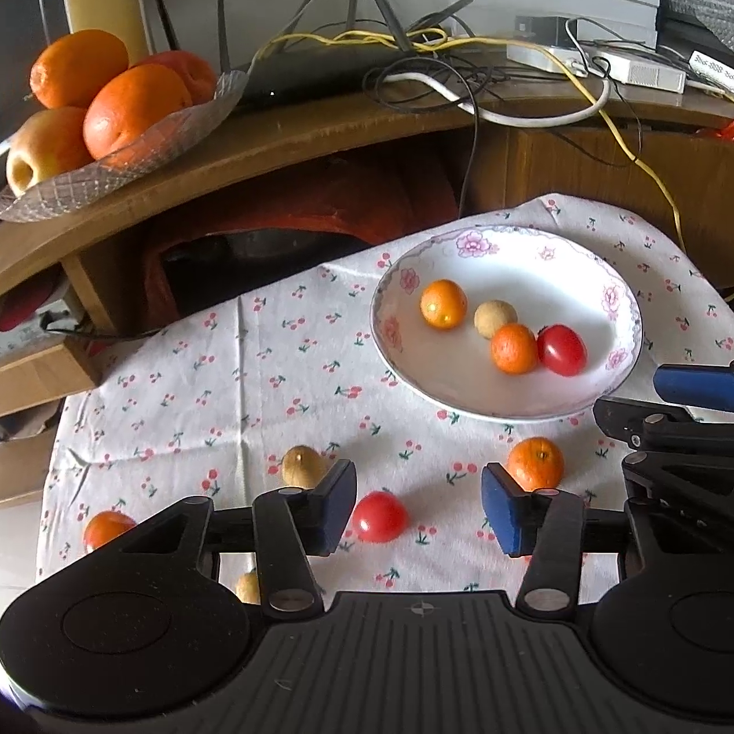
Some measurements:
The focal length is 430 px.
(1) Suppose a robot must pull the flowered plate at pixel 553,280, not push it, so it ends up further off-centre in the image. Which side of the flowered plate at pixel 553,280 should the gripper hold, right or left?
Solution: right
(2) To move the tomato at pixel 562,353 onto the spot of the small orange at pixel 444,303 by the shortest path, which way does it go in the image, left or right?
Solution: left
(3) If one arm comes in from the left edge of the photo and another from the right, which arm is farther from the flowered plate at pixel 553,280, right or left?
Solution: left
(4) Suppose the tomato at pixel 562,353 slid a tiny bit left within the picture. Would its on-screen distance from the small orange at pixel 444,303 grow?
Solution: no
